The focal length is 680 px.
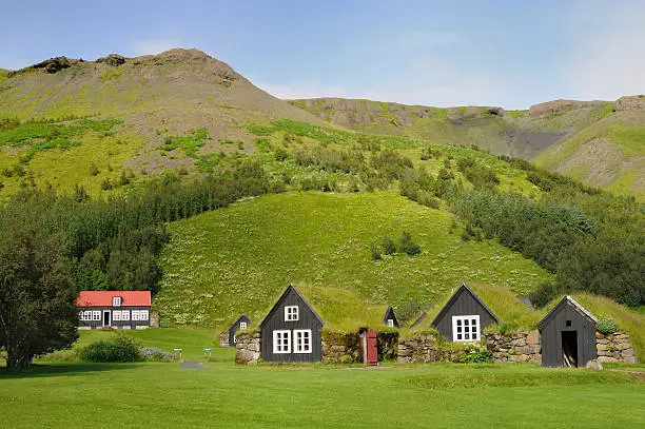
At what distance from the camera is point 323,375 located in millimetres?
34969

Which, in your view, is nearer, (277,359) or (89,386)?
(89,386)

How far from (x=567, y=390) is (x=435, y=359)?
1733cm

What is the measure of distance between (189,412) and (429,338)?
1037 inches

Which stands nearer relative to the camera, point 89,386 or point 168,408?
point 168,408

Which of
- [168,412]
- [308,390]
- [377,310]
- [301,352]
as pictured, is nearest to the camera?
[168,412]

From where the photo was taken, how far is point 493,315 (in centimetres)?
4572

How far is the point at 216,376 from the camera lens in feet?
112

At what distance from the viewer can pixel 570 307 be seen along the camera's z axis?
38.9 metres

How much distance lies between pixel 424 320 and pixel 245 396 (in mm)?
25473

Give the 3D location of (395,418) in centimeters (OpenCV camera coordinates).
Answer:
(220, 613, 2038)

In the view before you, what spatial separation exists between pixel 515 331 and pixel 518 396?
16291 mm

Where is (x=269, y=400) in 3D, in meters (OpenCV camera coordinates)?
(-1.88, 6.56, 24.03)

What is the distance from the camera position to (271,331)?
49.2 m

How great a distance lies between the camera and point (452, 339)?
46.4 m

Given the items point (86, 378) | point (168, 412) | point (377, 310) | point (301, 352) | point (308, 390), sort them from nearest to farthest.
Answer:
point (168, 412), point (308, 390), point (86, 378), point (301, 352), point (377, 310)

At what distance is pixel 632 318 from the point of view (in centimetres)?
3991

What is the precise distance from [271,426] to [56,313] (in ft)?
84.9

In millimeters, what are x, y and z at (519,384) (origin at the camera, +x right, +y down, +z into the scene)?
(8620, 7441, 29797)

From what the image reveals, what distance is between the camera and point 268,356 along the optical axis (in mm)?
48938

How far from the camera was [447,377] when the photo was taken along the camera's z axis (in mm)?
30328

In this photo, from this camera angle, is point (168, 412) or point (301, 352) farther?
point (301, 352)

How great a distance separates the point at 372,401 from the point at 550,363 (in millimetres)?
18727
